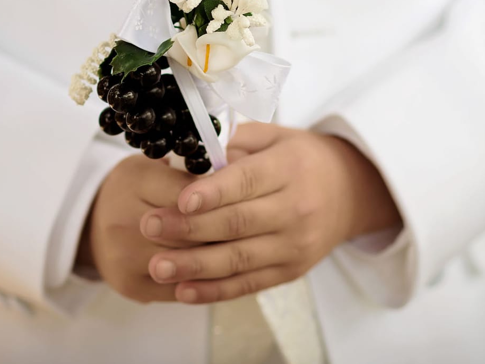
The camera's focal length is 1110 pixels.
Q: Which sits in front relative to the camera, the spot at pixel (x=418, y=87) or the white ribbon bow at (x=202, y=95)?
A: It's the white ribbon bow at (x=202, y=95).
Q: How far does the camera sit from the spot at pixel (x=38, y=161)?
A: 566 millimetres or so.
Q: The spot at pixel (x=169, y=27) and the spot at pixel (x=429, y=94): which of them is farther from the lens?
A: The spot at pixel (x=429, y=94) lies farther out.
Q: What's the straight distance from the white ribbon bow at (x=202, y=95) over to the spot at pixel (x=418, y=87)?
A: 216 millimetres
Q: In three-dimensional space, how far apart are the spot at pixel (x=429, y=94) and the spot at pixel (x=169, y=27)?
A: 246 millimetres or so.
